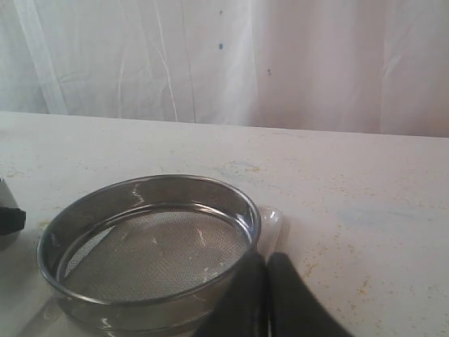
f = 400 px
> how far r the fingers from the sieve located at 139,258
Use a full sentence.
The sieve located at 139,258 sits 332 millimetres from the gripper's fingertips.
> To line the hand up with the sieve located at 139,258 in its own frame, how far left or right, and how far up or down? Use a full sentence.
In the tool frame, pointing the fingers straight at the sieve located at 139,258 calls for a shift of 124 millimetres left and 154 millimetres down.
